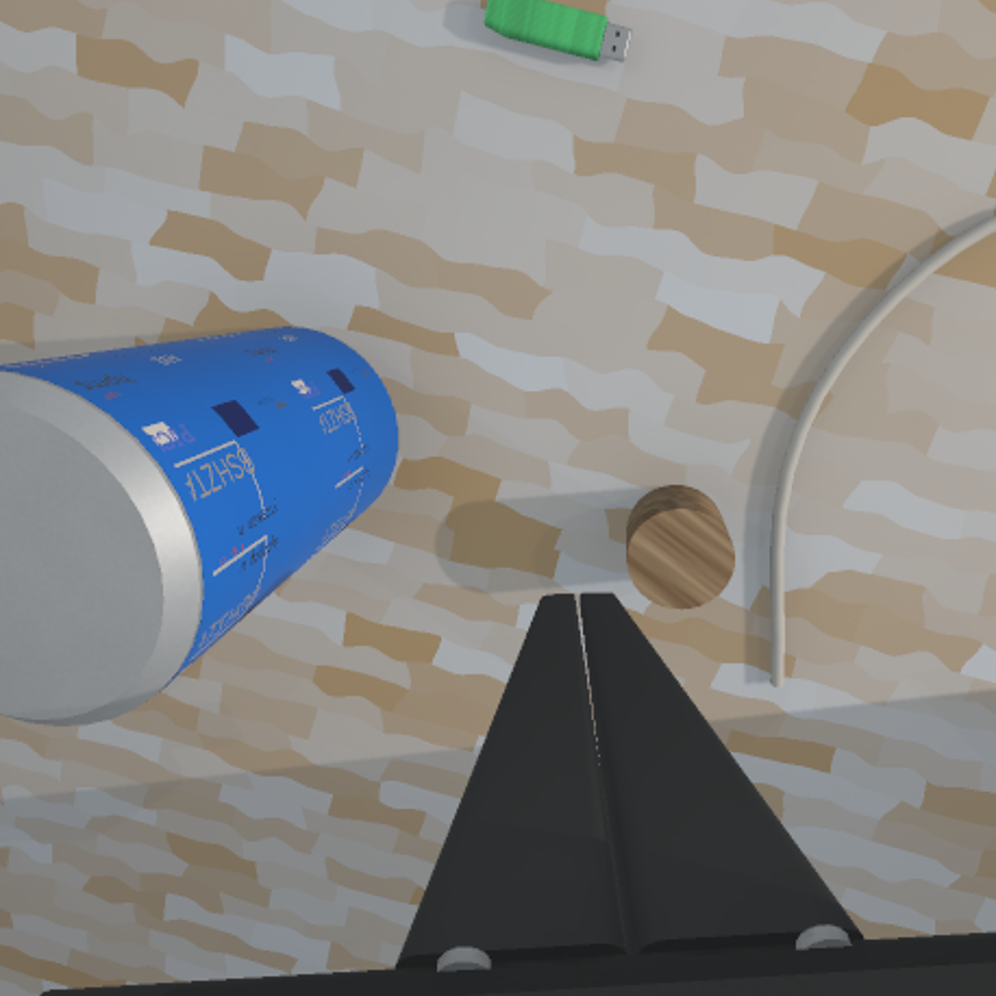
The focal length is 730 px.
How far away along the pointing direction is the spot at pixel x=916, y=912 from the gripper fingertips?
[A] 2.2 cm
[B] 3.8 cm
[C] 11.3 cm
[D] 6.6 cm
[B]
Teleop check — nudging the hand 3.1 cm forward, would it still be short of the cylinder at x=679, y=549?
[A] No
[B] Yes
[B]
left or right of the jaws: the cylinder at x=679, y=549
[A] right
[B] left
[A]
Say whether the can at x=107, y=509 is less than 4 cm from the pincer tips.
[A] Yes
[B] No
[B]
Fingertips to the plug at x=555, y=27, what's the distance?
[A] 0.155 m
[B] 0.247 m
[A]
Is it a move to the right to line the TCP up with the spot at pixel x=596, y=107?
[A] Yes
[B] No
[A]
